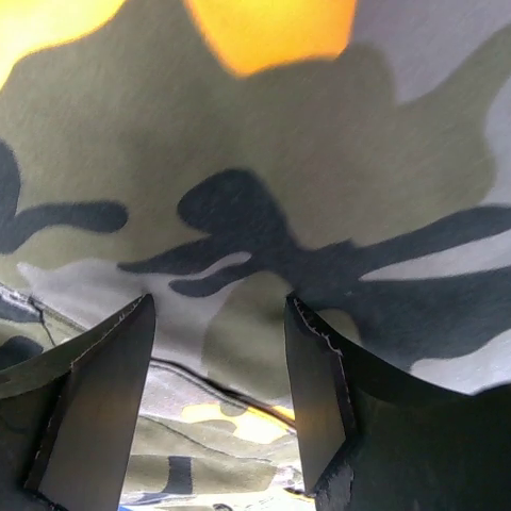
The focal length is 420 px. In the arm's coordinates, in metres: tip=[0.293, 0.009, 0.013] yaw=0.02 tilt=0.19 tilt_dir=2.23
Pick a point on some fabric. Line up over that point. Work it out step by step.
Fabric: at (217, 157)
Where the gripper would land: (217, 308)
Gap right in the picture ≈ 0.002 m
Gap up in the picture ≈ 0.063 m
Picture right, in the arm's axes = (cos(yaw), sin(yaw)) = (cos(0.02), sin(0.02)) = (1.000, 0.020)
Picture up, in the arm's axes = (-sin(yaw), cos(yaw)) = (-0.020, 1.000)
Move = gap right * picture right + gap up * picture up = 0.002 * (1.000, 0.020) + 0.063 * (-0.020, 1.000) = (0.001, 0.063) m
Target = tip + move = (0.293, 0.009) + (0.001, 0.063) = (0.294, 0.072) m
Distance to move = sqrt(0.001^2 + 0.063^2) = 0.063 m
Already lined up (within 0.02 m)? 0.063 >= 0.02, so no
